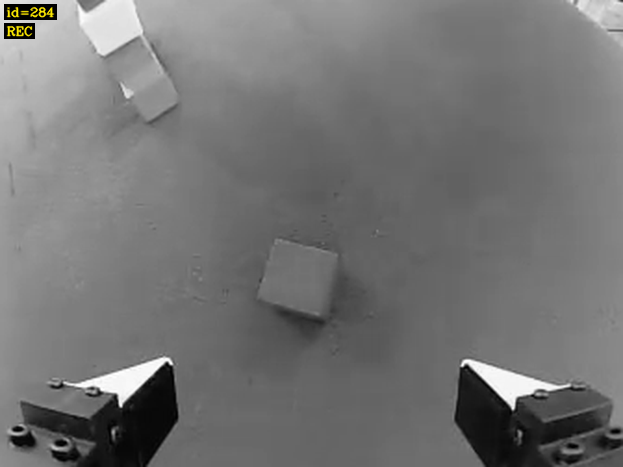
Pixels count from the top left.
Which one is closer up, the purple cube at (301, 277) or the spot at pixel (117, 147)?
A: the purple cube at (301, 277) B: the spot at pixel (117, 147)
A: the purple cube at (301, 277)

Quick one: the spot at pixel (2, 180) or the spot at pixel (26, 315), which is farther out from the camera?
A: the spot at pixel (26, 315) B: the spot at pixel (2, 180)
B: the spot at pixel (2, 180)

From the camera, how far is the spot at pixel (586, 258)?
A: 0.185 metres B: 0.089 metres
A: 0.185 metres

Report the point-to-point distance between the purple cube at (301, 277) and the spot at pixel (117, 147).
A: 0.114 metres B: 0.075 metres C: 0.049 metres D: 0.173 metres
D: 0.173 metres

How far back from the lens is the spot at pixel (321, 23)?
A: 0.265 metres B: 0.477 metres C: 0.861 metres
A: 0.265 metres

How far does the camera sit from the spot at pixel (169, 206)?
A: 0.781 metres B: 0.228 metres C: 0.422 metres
B: 0.228 metres

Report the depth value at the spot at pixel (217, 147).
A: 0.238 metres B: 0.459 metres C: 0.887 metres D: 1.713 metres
A: 0.238 metres

